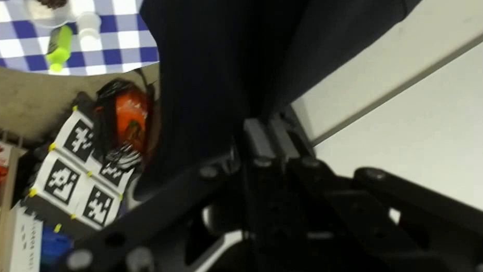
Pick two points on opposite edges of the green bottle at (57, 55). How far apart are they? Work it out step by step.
True size ≈ 9.8 cm
Endpoints: (54, 72), (64, 25)
Size in pixels = √((64 − 54)² + (72 − 25)²) = 48 px
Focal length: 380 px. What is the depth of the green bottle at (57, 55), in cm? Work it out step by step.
Distance from the camera = focal length × true size ÷ size in pixels = 380 × 9.8 ÷ 48 = 77.6 cm
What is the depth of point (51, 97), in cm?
206.1
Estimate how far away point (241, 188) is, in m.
0.121
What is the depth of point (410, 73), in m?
1.368
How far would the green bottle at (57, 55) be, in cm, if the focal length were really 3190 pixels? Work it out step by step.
Distance from the camera = focal length × true size ÷ size in pixels = 3190 × 9.8 ÷ 48 = 651.3 cm
